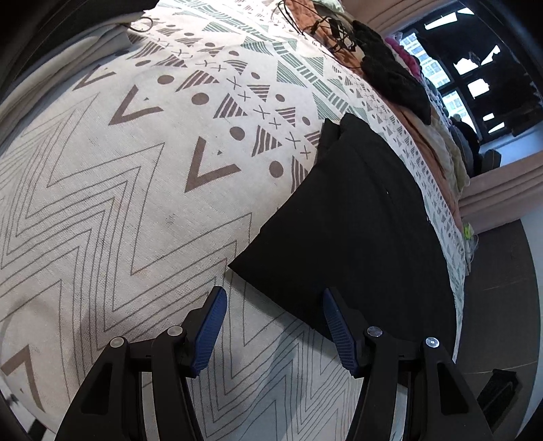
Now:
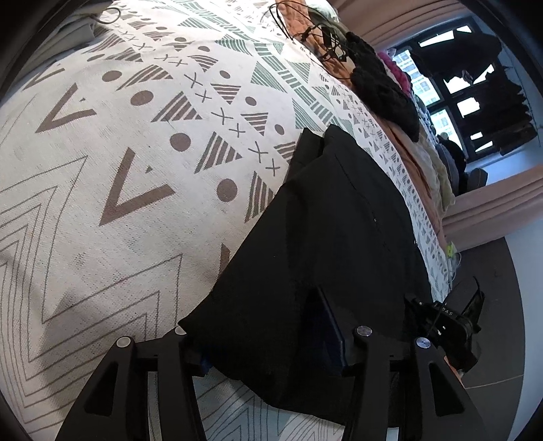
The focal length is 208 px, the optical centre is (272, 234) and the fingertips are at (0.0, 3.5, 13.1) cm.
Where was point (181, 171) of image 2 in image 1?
[242, 155]
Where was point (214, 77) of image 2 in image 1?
[248, 79]
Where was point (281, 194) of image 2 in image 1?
[313, 173]
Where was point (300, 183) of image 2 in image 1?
[329, 164]
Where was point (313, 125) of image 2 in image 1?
[332, 115]
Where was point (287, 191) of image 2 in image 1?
[318, 170]
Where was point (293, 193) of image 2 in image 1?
[324, 171]
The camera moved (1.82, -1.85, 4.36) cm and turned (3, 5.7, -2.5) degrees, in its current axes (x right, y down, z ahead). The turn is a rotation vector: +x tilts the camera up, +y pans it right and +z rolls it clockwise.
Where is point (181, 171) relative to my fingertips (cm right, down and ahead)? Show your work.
Same point in image 1: (242, 155)
Lens distortion: too large to triangulate
Estimated depth ≈ 11.4 cm
Right of the camera ≈ -5.6 cm
Down from the camera ≈ -3.8 cm
Offset = (right, down, depth) − fingertips = (-5.6, -3.8, 11.4) − (0.0, 3.5, 13.1) = (-5.6, -7.3, -1.7) cm
Between the fingers? no
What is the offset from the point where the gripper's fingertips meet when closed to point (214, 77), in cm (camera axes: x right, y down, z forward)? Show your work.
Same point in image 1: (248, 79)
Lens distortion: too large to triangulate
Estimated depth ≈ 16.3 cm
Right of the camera ≈ -6.0 cm
Down from the camera ≈ -16.2 cm
Offset = (right, down, depth) − fingertips = (-6.0, -16.2, 16.3) − (0.0, 3.5, 13.1) = (-6.0, -19.7, 3.2) cm
Between the fingers? no
